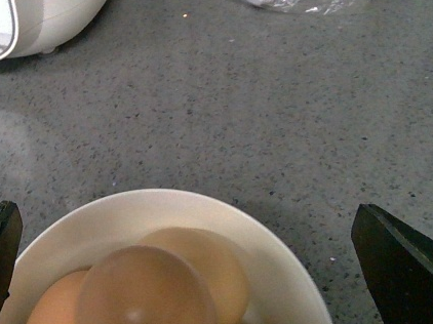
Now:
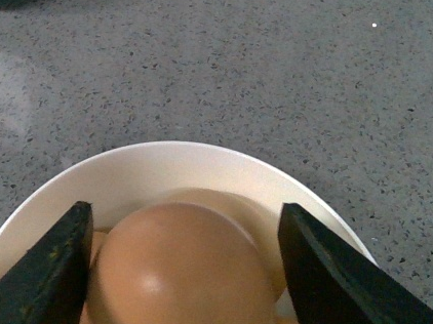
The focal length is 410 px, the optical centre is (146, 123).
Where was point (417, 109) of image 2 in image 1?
[370, 137]
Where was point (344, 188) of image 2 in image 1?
[305, 214]
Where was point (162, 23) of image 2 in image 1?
[142, 74]
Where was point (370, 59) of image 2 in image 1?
[329, 94]
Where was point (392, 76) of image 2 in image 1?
[348, 108]
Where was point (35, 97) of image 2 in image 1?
[32, 152]
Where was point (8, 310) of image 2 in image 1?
on the gripper
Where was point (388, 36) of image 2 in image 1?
[344, 71]
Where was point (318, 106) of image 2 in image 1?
[282, 141]
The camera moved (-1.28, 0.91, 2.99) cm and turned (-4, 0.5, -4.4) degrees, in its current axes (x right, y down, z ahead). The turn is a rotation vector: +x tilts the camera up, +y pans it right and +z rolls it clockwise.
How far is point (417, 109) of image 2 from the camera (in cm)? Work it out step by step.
Same point in image 1: (370, 137)
Lens distortion: small
Corrected for the turn = (370, 137) rotated by (4, -0.5, 4.4) degrees = (364, 125)
Shift in x = 364 - 417 = -53 px
Pixels from centre = 364 - 146 = 218 px
Depth = (focal length × move right - pixels from centre × move ahead) / shift = (410 × (-1.28) - 218 × 2.99) / (-53) = (-524.8 - 651.82) / (-53) = -1176.62 / (-53) = 22.2 cm
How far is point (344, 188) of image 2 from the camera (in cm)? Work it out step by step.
Same point in image 1: (305, 214)
Lens distortion: small
Corrected for the turn = (305, 214) rotated by (4, -0.5, 4.4) degrees = (293, 196)
Shift in x = 293 - 344 = -51 px
Pixels from centre = 293 - 146 = 147 px
Depth = (focal length × move right - pixels from centre × move ahead) / shift = (410 × (-1.28) - 147 × 2.99) / (-51) = (-524.8 - 439.53) / (-51) = -964.33 / (-51) = 18.9 cm
